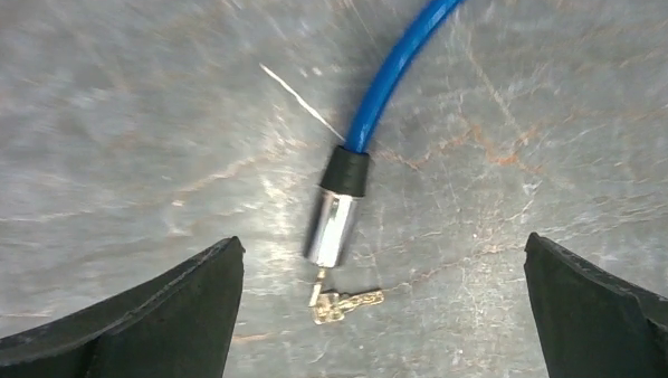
What's the camera depth reading for the spot at column 554, row 11?
The camera is 23.4 centimeters from the spot at column 554, row 11.
Now determine: the spot at column 172, row 317 or the key near column 330, row 300, which is farther from the camera?
Looks like the key near column 330, row 300.
Could you check if the spot at column 442, row 343 is closer to the camera than 37 centimeters?
yes
How far is the spot at column 594, row 226 from where the picture was taken?
Approximately 25.2 centimeters.
Range to the spot at column 95, row 351?
I'd say 7.9 centimeters.
